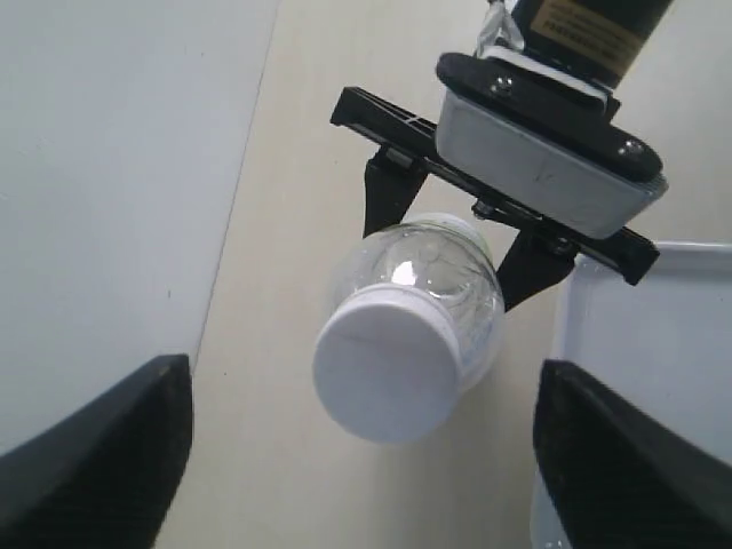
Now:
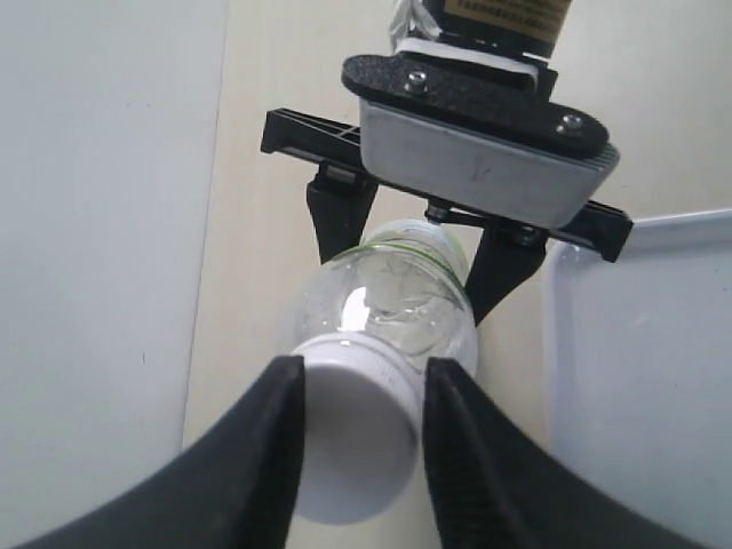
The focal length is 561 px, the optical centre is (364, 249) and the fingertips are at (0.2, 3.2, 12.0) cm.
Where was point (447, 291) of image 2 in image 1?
[488, 275]
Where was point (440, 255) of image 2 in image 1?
[479, 247]
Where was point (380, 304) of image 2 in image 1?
[426, 276]
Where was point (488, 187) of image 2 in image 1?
[548, 190]
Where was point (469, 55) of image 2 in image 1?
[549, 72]
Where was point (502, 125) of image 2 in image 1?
[572, 138]
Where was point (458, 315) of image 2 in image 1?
[494, 296]
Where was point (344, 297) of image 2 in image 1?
[394, 264]
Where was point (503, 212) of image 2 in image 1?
[555, 215]
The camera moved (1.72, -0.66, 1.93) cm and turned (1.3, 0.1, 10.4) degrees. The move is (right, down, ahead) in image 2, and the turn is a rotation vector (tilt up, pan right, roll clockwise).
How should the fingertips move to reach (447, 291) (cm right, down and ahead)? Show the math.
Match in image 1: (488, 275)
Lens distortion: small
With the camera's turn undone = (488, 275) rotated by (-1.3, -0.1, -10.4) degrees = (491, 265)
Parallax in x = 491 - 447 = 44 px
Pixels from centre = 491 - 364 = 127 px
Depth = (focal length × move right - pixels from centre × move ahead) / parallax = (561 × 1.72 - 127 × 1.93) / 44 = (964.92 - 245.11) / 44 = 719.81 / 44 = 16.4 cm
Right of the camera = (x - centre x) × depth / focal length = (447 - 364) × 16.4 / 561 = 2.4 cm
Down from the camera = (y - centre y) × depth / focal length = (291 - 249) × 16.4 / 561 = 1.2 cm
Offset = (right, down, depth) - fingertips = (2.4, 1.2, 16.4) - (0.2, 3.2, 12.0) = (2.2, -2.0, 4.4) cm
If I closed now, would that point be between the fingertips? no
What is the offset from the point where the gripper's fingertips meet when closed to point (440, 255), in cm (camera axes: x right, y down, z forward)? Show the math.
Match in image 1: (479, 247)
Lens distortion: small
With the camera's turn undone = (479, 247) rotated by (-1.3, -0.1, -10.4) degrees = (477, 239)
Parallax in x = 477 - 440 = 37 px
Pixels from centre = 477 - 364 = 113 px
Depth = (focal length × move right - pixels from centre × move ahead) / parallax = (561 × 1.72 - 113 × 1.93) / 37 = (964.92 - 218.09) / 37 = 746.83 / 37 = 20.2 cm
Right of the camera = (x - centre x) × depth / focal length = (440 - 364) × 20.2 / 561 = 2.7 cm
Down from the camera = (y - centre y) × depth / focal length = (255 - 249) × 20.2 / 561 = 0.2 cm
Offset = (right, down, depth) - fingertips = (2.7, 0.2, 20.2) - (0.2, 3.2, 12.0) = (2.5, -3.0, 8.2) cm
If I closed now, would that point be between the fingertips? no
